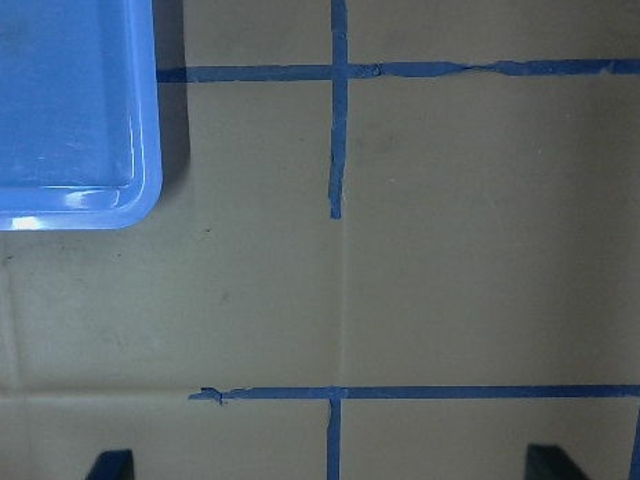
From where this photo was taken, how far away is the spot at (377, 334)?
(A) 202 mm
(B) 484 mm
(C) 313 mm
(B)
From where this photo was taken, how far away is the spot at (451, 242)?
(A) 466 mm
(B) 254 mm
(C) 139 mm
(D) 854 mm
(A)
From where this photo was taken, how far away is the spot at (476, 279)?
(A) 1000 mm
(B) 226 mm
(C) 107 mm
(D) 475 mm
(D)
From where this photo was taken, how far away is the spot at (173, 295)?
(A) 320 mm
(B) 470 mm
(B)
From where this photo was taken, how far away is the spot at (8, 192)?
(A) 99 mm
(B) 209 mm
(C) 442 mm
(C)
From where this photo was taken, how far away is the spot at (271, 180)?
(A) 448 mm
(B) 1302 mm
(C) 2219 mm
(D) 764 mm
(A)
